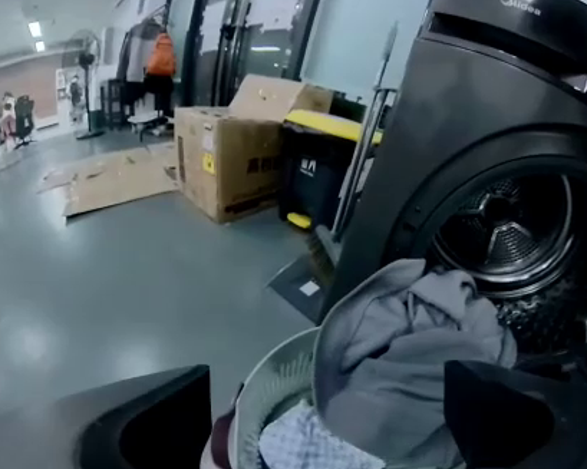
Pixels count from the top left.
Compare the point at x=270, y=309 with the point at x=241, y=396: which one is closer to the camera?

The point at x=241, y=396, by the look of it.

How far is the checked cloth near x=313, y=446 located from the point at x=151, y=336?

Looks like 0.512 m.

